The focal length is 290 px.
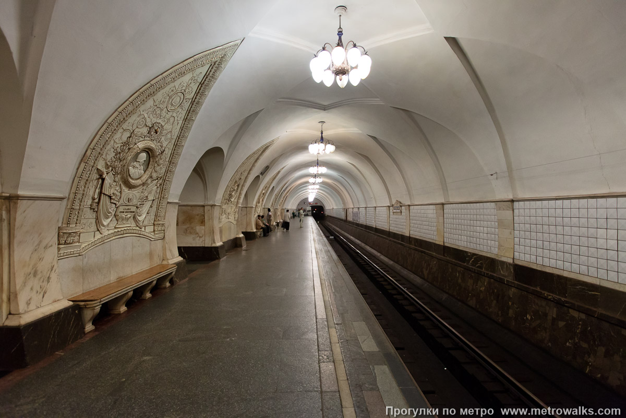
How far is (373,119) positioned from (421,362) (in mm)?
5613

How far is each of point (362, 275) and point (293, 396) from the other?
805 cm

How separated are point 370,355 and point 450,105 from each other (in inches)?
168

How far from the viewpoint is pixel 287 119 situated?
7.96 metres

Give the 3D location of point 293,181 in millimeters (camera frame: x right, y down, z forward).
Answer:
(-1699, -2424, 24781)

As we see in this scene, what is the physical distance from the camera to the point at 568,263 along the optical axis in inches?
151

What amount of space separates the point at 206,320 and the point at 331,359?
1.93 m

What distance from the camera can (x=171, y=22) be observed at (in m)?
3.00

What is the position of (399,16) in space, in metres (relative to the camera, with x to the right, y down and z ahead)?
(1.12, -2.49, 3.69)

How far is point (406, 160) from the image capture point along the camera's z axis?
29.3ft

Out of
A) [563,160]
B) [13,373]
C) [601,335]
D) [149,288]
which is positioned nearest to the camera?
[13,373]

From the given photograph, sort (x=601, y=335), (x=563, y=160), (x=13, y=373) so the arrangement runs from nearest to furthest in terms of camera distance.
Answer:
(x=13, y=373) < (x=601, y=335) < (x=563, y=160)

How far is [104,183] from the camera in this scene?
12.0 ft

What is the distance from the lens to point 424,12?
3.46 meters

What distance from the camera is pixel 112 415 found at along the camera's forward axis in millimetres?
2051

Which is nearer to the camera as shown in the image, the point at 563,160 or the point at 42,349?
the point at 42,349

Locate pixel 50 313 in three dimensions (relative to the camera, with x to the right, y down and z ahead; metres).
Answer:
(-2.67, 1.06, 2.90)

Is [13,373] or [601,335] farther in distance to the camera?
[601,335]

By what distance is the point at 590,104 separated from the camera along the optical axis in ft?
10.4

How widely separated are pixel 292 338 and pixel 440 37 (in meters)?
4.27

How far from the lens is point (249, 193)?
1332 centimetres

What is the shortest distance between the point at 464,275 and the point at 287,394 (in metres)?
5.06
